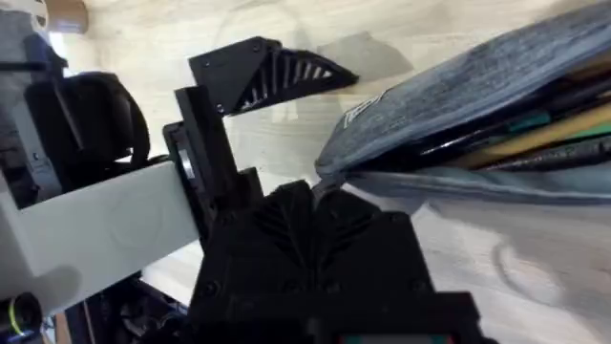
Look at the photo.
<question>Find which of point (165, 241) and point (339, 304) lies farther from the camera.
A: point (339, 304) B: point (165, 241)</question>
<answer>B</answer>
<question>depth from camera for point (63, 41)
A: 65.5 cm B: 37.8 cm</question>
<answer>A</answer>
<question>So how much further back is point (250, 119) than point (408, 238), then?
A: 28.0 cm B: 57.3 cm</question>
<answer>A</answer>
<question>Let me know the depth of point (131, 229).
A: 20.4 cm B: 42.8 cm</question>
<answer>A</answer>
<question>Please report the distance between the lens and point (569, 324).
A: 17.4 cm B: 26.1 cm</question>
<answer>B</answer>
